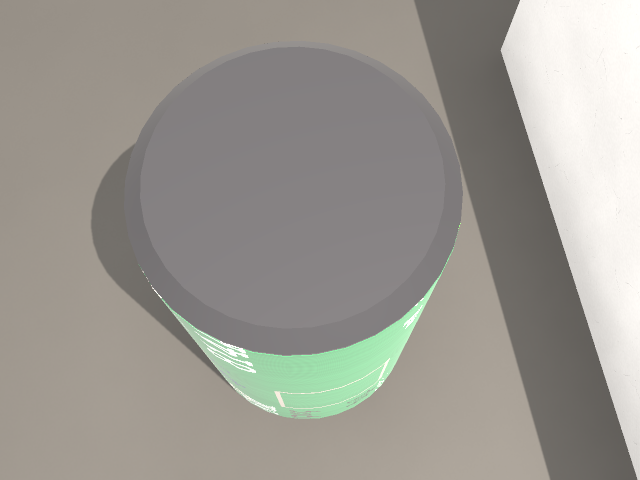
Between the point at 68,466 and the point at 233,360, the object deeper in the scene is the point at 68,466.
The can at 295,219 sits 14.4 centimetres from the camera.
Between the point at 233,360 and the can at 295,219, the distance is 3.5 centimetres.
